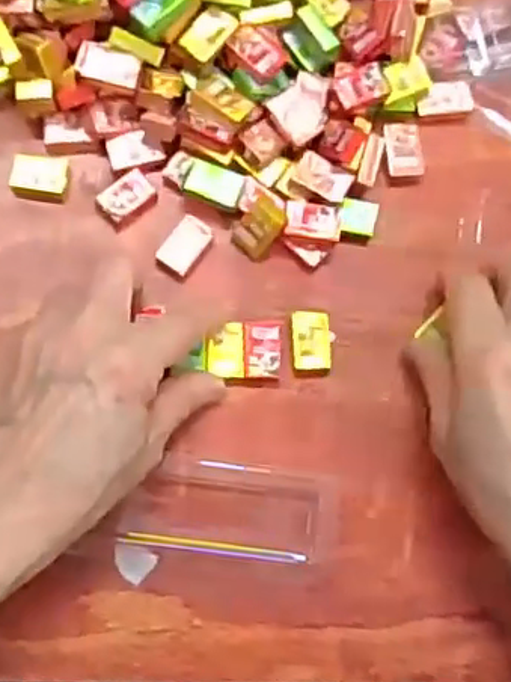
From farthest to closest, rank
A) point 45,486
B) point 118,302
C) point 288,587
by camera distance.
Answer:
point 288,587 → point 118,302 → point 45,486

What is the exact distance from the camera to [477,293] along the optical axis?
0.351 m

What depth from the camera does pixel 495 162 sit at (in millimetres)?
418

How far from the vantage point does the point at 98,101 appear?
386 millimetres

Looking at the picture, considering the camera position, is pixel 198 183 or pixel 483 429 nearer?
pixel 483 429

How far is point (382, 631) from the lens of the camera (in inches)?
14.71

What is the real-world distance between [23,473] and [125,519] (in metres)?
0.074

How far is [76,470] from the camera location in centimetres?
31.1

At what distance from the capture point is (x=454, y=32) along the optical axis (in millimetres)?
417

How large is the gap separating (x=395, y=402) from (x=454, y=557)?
0.232ft

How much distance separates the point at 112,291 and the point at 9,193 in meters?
0.093

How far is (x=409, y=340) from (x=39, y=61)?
210 mm

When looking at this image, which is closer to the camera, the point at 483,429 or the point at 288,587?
the point at 483,429

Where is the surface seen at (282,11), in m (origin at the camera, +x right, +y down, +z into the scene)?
(0.012, -0.153, 0.393)

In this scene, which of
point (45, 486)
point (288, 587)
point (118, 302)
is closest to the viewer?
point (45, 486)

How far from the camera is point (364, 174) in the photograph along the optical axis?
397 mm

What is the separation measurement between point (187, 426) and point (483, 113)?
205 millimetres

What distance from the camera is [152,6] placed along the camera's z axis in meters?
0.367

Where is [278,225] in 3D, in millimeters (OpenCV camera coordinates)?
(10, -52, 382)

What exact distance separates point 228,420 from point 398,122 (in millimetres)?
162

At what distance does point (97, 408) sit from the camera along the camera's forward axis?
31.5cm

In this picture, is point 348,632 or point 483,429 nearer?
point 483,429

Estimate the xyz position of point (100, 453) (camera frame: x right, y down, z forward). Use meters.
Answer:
(-0.058, 0.041, 0.314)
